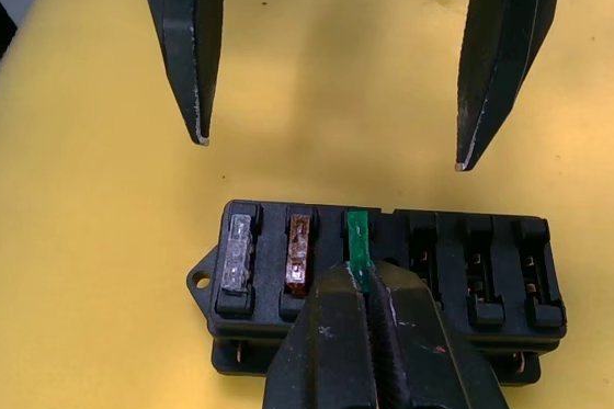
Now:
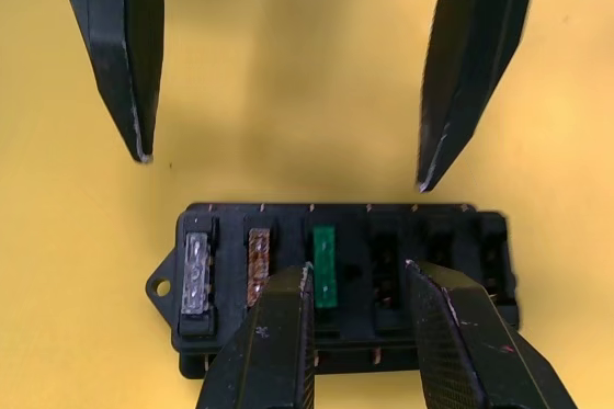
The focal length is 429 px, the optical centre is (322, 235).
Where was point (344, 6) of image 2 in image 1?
[381, 35]
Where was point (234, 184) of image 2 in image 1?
[276, 190]
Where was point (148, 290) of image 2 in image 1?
[188, 282]
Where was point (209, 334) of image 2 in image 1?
[246, 313]
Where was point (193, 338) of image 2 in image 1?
[229, 315]
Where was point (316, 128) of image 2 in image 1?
[355, 140]
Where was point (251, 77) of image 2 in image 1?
[294, 96]
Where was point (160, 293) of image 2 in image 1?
[200, 286]
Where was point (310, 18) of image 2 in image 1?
[349, 46]
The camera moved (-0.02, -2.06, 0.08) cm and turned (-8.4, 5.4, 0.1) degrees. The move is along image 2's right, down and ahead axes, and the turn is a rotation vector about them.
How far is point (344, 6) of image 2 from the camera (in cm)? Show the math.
Same point in image 1: (381, 35)
Lens distortion: small
With the camera's turn undone = (381, 35) rotated by (8.4, -5.4, -0.1) degrees = (343, -46)
Shift in y = -46 - 6 = -52 px
Pixels from centre = -46 - 235 = -281 px
Depth = (focal length × move down - pixels from centre × move ahead) / shift = (429 × (-2.06) - (-281) × 0.08) / (-52) = (-883.74 - (-22.48)) / (-52) = -861.26 / (-52) = 16.6 cm
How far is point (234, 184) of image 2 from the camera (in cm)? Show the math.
Same point in image 1: (276, 190)
Lens distortion: small
With the camera's turn undone = (276, 190) rotated by (8.4, -5.4, -0.1) degrees = (233, 124)
Shift in y = 124 - 184 = -60 px
Pixels from centre = 124 - 235 = -111 px
Depth = (focal length × move down - pixels from centre × move ahead) / shift = (429 × (-2.06) - (-111) × 0.08) / (-60) = (-883.74 - (-8.88)) / (-60) = -874.86 / (-60) = 14.6 cm
